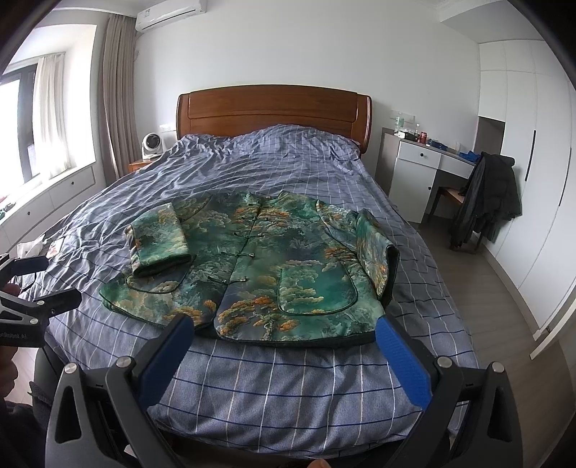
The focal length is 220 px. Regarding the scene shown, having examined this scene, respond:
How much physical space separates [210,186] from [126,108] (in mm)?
2183

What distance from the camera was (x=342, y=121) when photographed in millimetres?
1811

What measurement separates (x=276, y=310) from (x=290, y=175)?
905mm

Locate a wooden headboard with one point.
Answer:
[274,112]

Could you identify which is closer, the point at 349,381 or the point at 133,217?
the point at 349,381

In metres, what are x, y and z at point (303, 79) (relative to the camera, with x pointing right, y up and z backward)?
(0.201, 1.672, -1.717)

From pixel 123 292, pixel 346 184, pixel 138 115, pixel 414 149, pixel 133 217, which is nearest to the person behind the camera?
pixel 123 292

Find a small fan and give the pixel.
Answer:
(151, 146)

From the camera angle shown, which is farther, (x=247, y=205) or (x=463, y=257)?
(x=463, y=257)

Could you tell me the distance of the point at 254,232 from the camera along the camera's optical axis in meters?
0.60

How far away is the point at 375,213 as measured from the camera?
2.487 feet

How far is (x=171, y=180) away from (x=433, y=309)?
46.81 inches

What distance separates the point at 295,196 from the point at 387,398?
2.252 ft

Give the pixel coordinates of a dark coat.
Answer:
(486, 198)

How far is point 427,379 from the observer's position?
0.07 m

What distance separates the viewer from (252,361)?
0.31 m

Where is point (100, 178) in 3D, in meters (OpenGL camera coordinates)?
(-2.094, 0.799, -1.798)

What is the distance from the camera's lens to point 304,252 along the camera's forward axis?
53.0cm

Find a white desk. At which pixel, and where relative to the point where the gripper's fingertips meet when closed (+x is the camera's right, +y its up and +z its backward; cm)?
(421,176), offset (127.8, 69.6, -154.7)

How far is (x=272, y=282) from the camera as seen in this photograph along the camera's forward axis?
43.4cm

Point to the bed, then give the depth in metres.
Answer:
(274, 392), 0.265 metres

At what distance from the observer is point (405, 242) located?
602 mm
